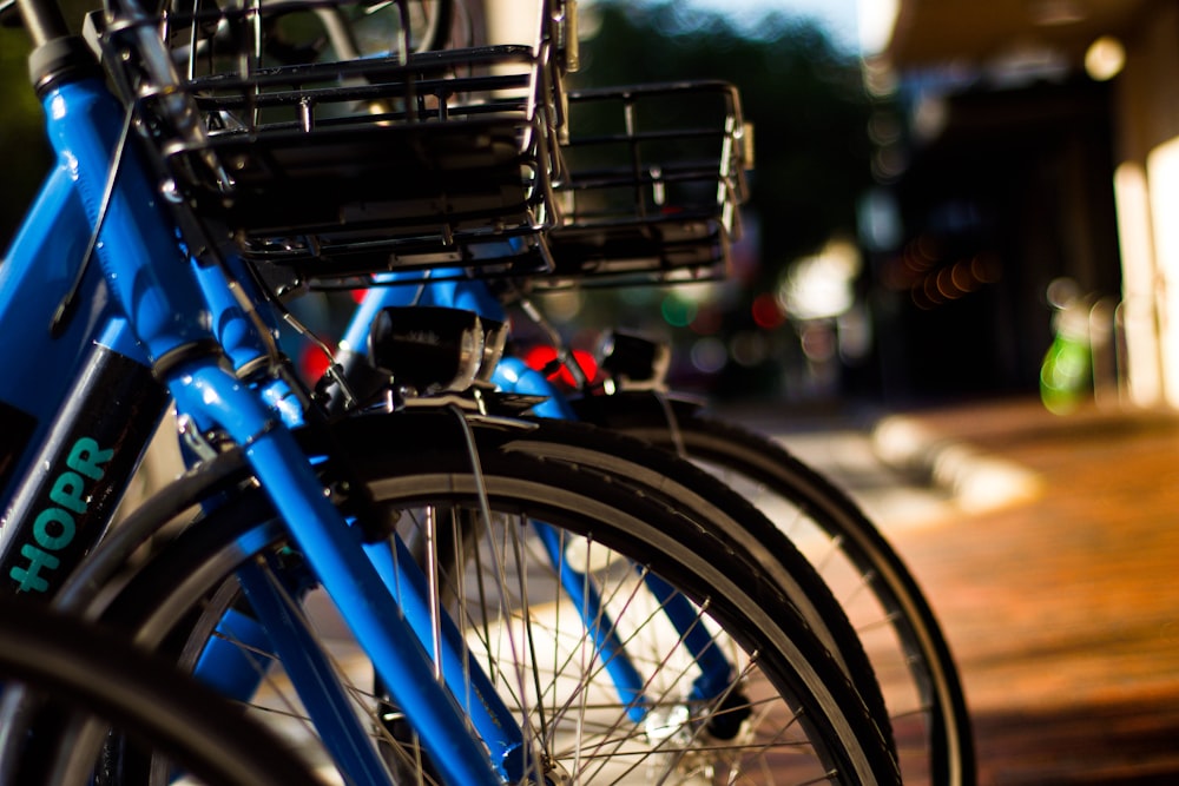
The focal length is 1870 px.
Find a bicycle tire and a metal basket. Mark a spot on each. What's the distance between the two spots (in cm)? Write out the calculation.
Bicycle tire: at (716, 514), depth ≈ 193.0 cm
Metal basket: at (650, 185), depth ≈ 209.1 cm
Gap in the image plane ≈ 36.3 cm
Depth gap = 209.1 - 193.0 = 16.1 cm
Straight-line distance = √(gap in the image plane² + depth gap²) = √(36.3² + 16.1²) = 39.7 cm
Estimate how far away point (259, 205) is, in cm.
162.1
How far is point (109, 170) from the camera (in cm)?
173.5
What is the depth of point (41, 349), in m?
1.854
